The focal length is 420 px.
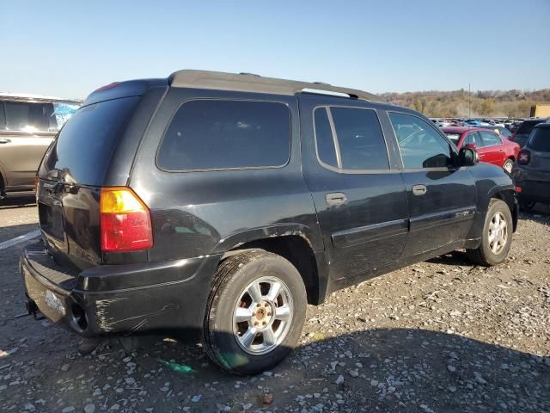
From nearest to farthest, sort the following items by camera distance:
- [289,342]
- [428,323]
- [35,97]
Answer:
[289,342] < [428,323] < [35,97]

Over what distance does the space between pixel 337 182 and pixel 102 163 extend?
162 cm

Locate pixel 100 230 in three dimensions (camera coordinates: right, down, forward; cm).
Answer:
(-91, 12, 221)

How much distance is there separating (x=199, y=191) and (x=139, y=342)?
928mm

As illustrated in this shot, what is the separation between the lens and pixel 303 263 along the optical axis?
304 cm

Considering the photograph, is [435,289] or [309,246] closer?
[309,246]

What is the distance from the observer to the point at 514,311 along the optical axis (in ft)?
12.0

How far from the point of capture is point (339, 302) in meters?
3.88

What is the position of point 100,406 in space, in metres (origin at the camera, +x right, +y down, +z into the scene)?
(-1.00, 1.15, 2.43)

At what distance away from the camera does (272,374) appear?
2740mm

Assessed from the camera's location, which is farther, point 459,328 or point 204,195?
point 459,328

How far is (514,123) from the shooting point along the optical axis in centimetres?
3581

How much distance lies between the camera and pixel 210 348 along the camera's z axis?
252 centimetres

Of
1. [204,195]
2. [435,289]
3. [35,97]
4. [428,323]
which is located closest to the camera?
[204,195]

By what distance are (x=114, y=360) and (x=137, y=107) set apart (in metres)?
1.74

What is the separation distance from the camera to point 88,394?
2.55 m

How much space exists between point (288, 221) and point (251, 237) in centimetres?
30

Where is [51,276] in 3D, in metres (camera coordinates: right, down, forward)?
(-1.33, 0.41, 2.51)

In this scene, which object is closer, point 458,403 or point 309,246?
point 458,403

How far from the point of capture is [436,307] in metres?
3.76

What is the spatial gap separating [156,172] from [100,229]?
419mm

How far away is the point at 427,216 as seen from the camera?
3852mm

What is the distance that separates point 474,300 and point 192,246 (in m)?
2.84
